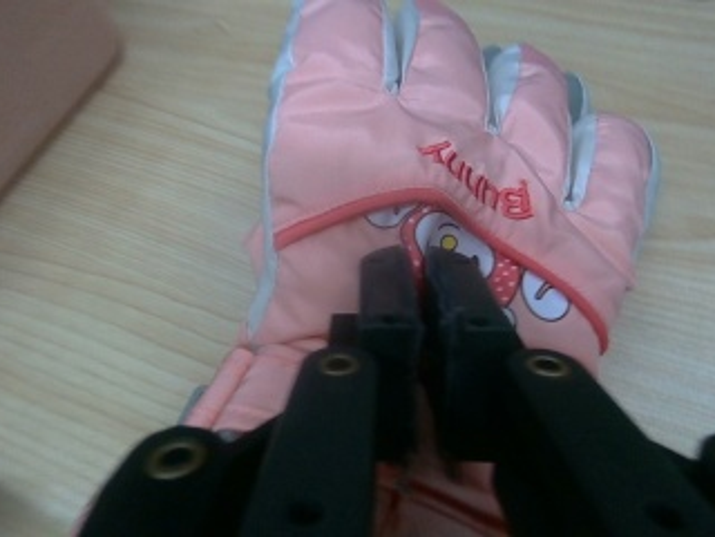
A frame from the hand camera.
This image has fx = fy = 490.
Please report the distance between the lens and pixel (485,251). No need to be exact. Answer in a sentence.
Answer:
From where the picture was taken, pixel (485,251) is about 12 centimetres away.
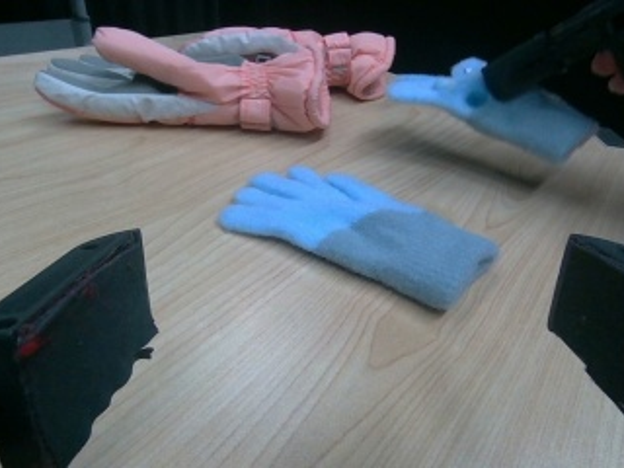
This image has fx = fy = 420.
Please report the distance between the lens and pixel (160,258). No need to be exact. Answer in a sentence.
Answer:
From where the picture was taken, pixel (160,258) is about 19 centimetres away.
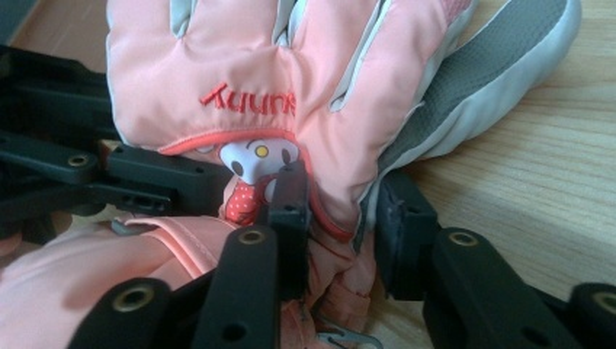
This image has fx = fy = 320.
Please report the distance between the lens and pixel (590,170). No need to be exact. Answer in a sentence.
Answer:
From where the picture was taken, pixel (590,170) is about 10 centimetres away.
